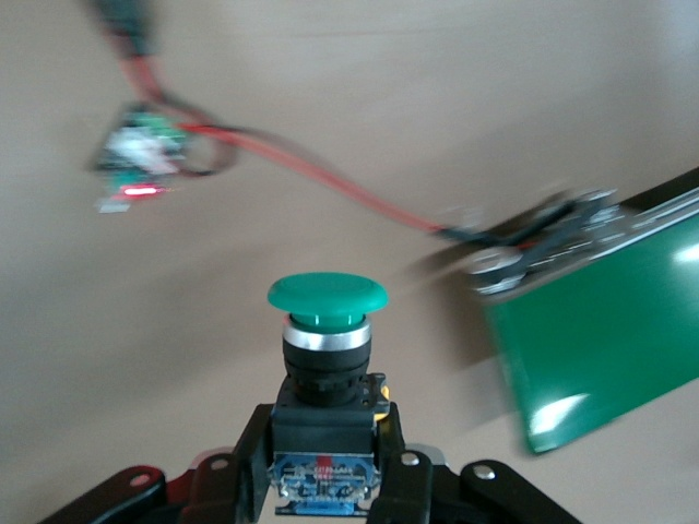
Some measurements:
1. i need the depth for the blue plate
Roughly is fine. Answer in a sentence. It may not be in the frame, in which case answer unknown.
unknown
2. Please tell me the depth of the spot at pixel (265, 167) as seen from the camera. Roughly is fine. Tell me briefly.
Roughly 28 centimeters.
